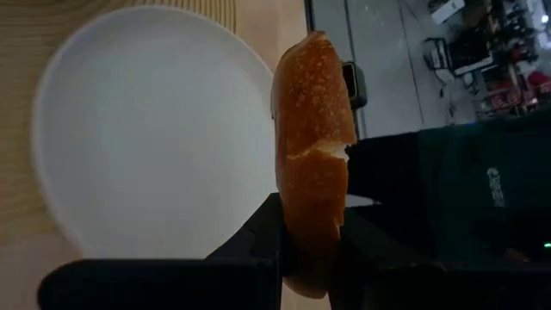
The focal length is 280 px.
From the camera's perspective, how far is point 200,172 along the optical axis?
0.201m

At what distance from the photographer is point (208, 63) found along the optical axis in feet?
0.739

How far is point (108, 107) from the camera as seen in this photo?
163 millimetres

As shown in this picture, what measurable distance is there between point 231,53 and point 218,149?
90mm

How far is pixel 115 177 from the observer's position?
0.157 metres

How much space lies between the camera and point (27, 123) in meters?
0.135

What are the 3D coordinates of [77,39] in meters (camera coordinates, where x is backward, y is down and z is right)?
(-0.157, -0.068, -0.114)

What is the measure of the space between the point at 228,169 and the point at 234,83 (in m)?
0.078

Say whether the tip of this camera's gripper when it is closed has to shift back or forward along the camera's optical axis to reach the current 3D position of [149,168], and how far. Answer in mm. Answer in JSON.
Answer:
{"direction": "forward", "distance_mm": 64}

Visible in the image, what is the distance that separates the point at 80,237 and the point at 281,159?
0.129 metres

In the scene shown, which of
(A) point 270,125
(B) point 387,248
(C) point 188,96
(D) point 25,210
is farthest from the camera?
(A) point 270,125

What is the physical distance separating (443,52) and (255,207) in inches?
169.53

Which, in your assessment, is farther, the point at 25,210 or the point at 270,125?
the point at 270,125

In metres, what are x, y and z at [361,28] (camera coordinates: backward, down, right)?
(-2.794, -1.296, 0.846)

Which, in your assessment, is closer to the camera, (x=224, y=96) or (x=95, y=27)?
(x=95, y=27)

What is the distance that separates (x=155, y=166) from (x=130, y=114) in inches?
1.40

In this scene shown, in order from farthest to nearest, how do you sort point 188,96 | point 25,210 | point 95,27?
point 188,96, point 95,27, point 25,210

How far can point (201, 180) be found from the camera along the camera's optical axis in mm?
201

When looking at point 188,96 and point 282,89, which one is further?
point 188,96

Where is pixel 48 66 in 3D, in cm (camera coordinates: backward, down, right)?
(-14.5, -4.8, -12.0)

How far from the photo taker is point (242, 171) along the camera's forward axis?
23.1 centimetres

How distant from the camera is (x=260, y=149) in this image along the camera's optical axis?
252 mm

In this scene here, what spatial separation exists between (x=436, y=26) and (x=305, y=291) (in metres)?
4.785

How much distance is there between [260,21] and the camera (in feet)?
0.950

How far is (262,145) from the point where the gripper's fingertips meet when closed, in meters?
0.149

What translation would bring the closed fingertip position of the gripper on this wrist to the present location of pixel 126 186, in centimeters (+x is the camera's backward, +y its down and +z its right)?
(-5.2, -0.2, -9.8)

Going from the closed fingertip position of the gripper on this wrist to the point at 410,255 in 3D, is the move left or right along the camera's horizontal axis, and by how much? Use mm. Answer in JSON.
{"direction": "right", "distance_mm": 19}
